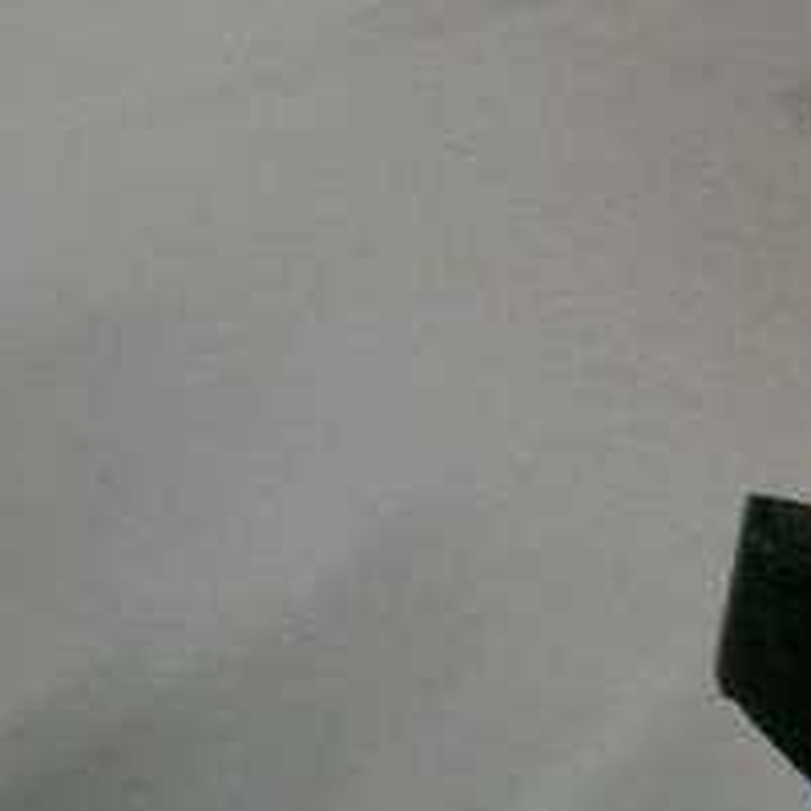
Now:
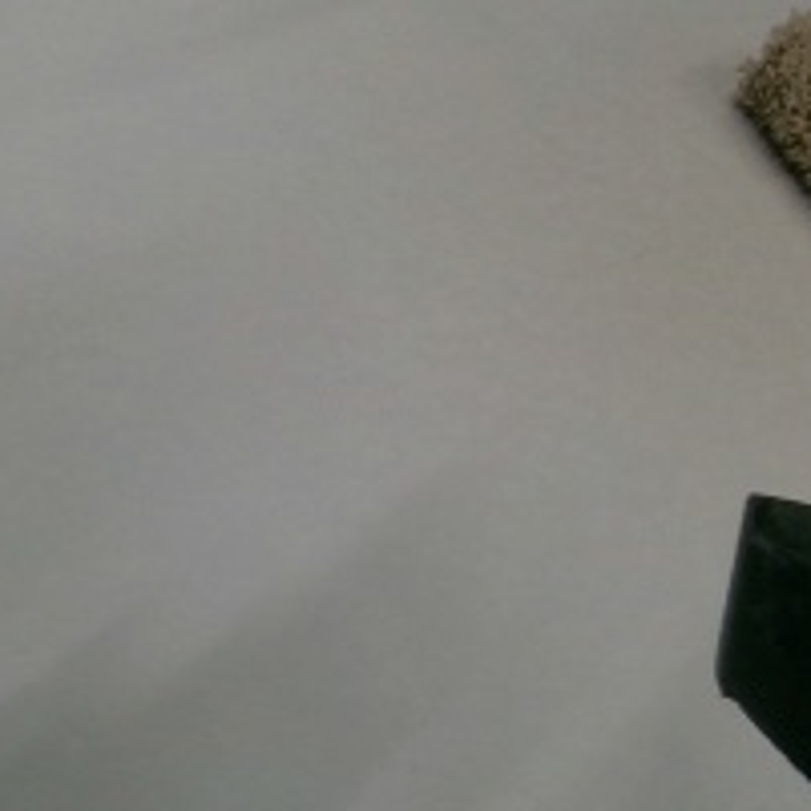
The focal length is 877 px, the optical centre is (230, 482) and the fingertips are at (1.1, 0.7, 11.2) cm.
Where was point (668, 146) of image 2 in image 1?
[769, 157]
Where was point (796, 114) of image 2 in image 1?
out of view
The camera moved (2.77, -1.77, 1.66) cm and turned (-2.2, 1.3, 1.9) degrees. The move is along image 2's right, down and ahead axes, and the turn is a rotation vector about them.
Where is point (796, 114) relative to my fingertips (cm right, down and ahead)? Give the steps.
Same point in image 1: out of view, so can't triangulate
Depth by eye ≈ 21.4 cm
Right of the camera ≈ 14.0 cm
Down from the camera ≈ -9.1 cm
Offset = (right, down, depth) - fingertips = (14.0, -9.1, 21.4) - (1.1, 0.7, 11.2) = (12.9, -9.8, 10.2) cm
Would the fingertips close on that exact spot? no
